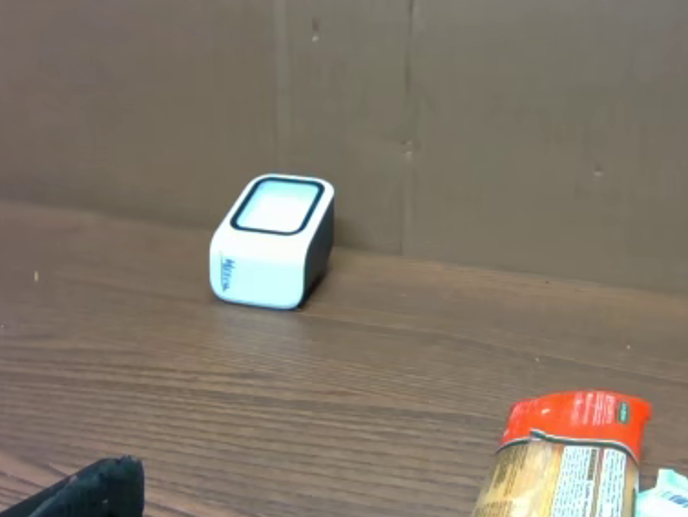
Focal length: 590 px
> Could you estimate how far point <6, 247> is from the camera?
About 69.0 centimeters
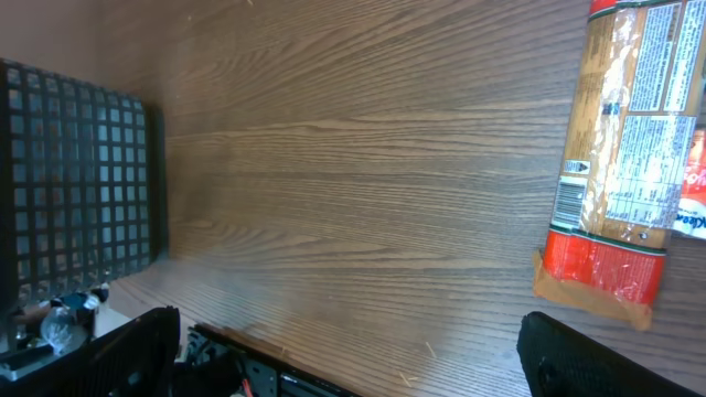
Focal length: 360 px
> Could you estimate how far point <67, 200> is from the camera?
About 58.1 centimeters
